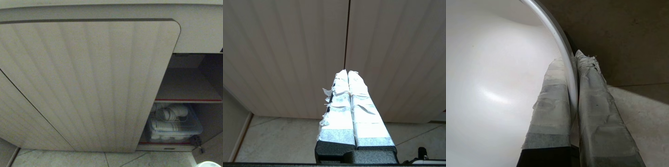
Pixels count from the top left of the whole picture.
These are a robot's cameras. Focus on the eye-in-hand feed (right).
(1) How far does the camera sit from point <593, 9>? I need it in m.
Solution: Roughly 0.642 m.
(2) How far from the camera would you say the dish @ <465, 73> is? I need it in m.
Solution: Roughly 0.158 m.
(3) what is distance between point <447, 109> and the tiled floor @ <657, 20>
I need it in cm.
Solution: Roughly 58.9 cm.
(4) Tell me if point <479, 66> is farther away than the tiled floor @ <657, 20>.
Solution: No.
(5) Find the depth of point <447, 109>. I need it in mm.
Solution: Roughly 150 mm.
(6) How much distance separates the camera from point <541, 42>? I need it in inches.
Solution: Roughly 5.7 in.
